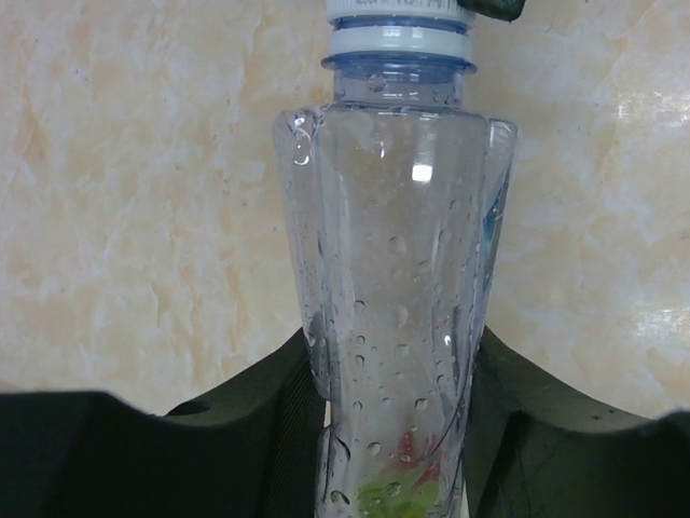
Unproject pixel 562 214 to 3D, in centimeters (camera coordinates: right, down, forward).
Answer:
(9.4, -1.9, 19.2)

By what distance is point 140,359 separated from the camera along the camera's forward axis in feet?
1.00

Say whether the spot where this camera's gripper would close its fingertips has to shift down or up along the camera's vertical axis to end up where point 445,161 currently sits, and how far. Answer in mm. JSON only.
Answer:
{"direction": "up", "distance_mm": 37}

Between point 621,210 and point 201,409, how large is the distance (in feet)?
0.58

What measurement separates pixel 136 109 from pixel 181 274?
11.5 cm

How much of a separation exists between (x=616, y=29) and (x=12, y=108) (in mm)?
414

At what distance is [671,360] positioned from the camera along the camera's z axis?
17.0 cm

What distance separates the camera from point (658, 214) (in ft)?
0.57

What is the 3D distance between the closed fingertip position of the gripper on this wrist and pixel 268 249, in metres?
0.13

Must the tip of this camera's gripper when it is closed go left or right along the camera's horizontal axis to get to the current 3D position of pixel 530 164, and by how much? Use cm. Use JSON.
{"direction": "right", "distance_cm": 6.6}

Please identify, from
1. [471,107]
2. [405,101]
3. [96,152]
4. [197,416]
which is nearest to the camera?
[197,416]

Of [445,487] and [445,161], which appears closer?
[445,161]

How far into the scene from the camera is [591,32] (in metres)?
0.19

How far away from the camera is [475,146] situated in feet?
0.28

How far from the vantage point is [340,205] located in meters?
0.09

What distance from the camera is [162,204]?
11.86 inches

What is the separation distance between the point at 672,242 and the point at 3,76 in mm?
465

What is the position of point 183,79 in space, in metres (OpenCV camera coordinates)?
(-0.098, -0.111, 0.298)

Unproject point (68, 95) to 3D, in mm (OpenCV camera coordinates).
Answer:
(-194, -115, 349)

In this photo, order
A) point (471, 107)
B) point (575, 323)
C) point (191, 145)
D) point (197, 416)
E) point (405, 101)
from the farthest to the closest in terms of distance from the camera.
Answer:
point (191, 145), point (471, 107), point (575, 323), point (405, 101), point (197, 416)

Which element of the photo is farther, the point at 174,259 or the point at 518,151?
the point at 174,259

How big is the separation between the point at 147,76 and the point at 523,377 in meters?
0.31

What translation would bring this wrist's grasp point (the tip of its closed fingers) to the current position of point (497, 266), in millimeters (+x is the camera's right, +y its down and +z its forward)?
(53, -16, 55)

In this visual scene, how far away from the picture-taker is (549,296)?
0.19 m

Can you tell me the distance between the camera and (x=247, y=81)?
27.5cm

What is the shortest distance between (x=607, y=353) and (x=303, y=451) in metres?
0.14

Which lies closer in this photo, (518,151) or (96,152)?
(518,151)
